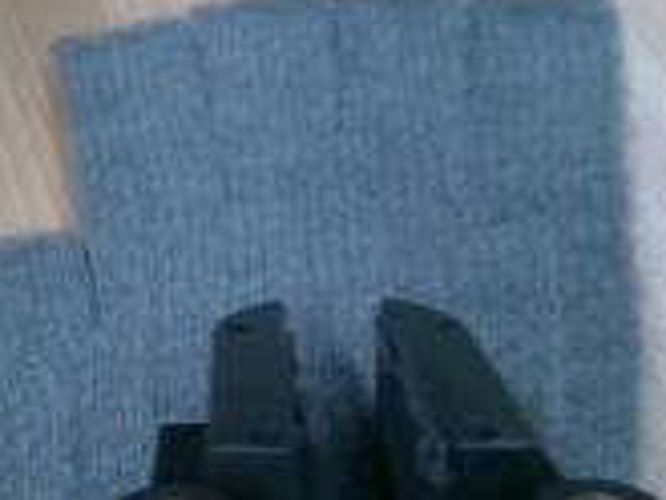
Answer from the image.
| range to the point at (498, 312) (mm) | 120 |
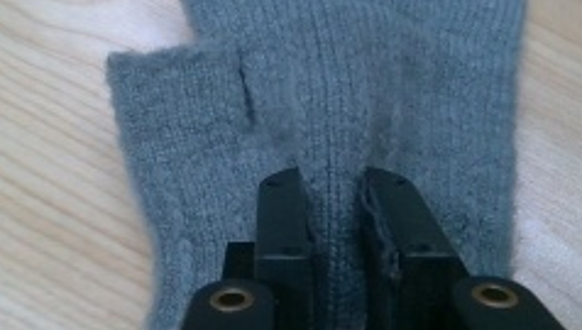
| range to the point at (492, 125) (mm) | 124 |
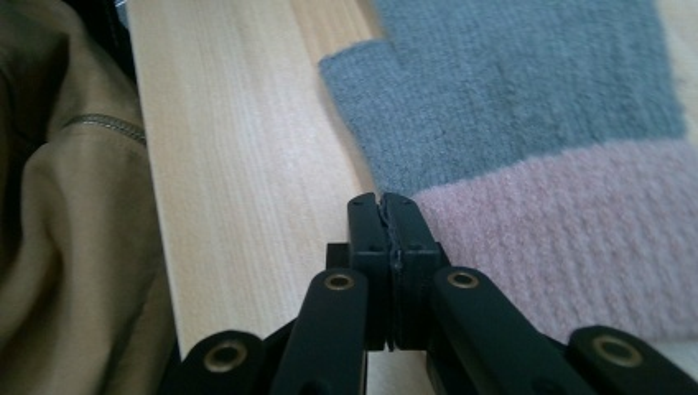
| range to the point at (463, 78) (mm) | 106 |
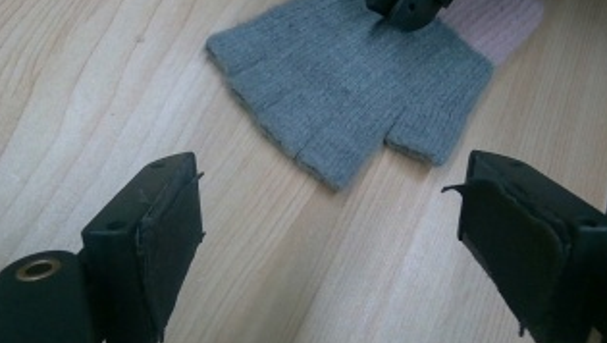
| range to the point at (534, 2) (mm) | 252 |
